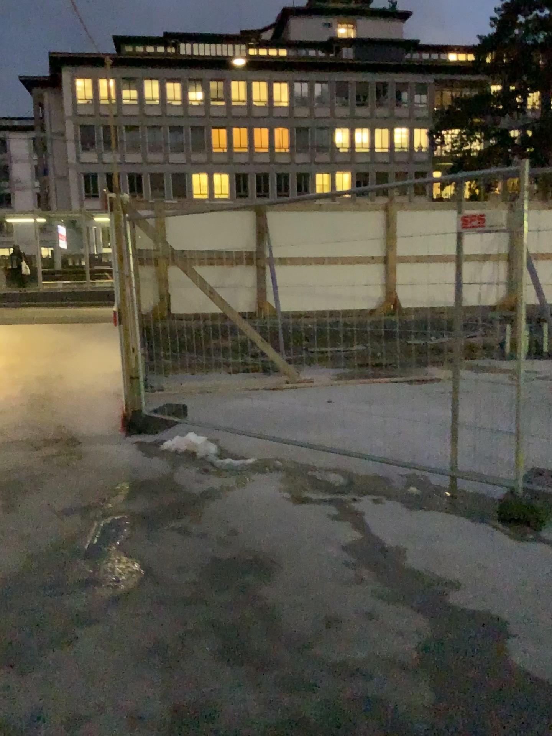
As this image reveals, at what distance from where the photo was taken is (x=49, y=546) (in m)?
3.31

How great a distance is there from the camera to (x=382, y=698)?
2.09 meters

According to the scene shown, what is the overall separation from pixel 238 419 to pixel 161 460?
0.70m

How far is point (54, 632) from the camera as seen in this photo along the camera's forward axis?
2.53 m

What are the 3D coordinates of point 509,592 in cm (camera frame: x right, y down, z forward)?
(105, 104, 272)

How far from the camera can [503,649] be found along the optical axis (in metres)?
2.33

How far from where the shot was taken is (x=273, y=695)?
2127 millimetres

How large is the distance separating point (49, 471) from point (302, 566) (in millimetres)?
2373

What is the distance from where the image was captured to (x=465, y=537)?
10.7 ft

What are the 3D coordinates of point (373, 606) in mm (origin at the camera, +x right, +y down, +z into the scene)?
(427, 1065, 2627)

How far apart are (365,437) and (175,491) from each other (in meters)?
1.53

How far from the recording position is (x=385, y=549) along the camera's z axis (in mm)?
3146

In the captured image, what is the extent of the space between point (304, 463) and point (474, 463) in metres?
1.21

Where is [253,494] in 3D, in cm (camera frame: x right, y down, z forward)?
(-14, 87, 394)

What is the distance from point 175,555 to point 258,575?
1.63 ft

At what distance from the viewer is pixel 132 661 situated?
2.32 m

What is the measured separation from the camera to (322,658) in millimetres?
2301

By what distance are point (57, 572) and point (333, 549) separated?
1394 mm
